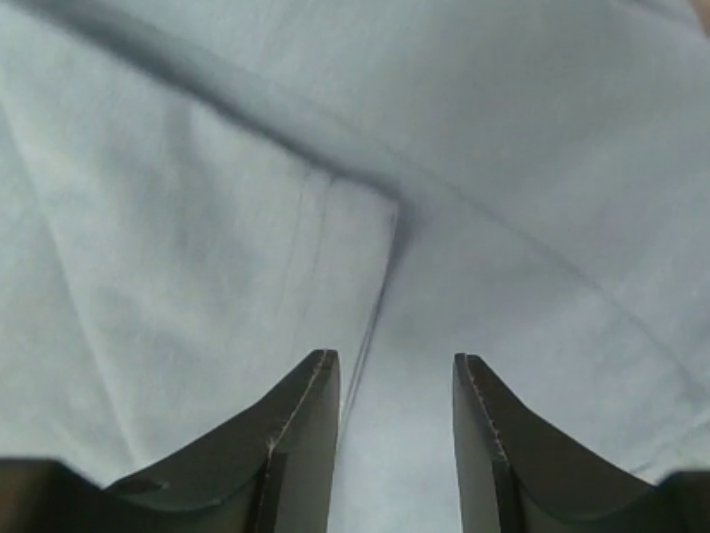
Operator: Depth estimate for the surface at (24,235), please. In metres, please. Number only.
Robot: 0.182
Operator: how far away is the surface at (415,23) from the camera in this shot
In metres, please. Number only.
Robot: 0.162
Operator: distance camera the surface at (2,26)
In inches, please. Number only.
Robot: 6.1
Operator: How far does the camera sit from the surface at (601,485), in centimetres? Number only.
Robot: 7.3
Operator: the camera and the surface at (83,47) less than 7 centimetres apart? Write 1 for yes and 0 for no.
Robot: 0
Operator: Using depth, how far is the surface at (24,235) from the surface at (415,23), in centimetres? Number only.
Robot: 11.5
